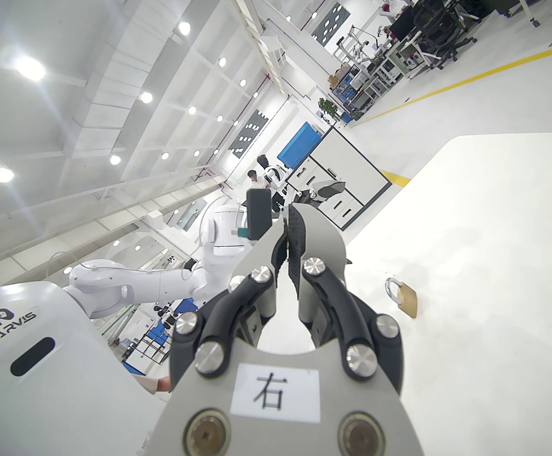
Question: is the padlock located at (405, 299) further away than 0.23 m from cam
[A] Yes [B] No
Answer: A

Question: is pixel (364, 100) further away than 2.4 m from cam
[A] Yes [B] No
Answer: A

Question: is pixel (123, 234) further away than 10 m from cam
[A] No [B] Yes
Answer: A

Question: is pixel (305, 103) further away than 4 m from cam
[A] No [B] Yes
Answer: B

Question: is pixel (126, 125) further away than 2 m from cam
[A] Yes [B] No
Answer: A

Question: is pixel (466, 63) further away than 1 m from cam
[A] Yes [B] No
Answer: A

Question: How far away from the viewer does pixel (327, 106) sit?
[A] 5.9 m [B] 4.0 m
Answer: A

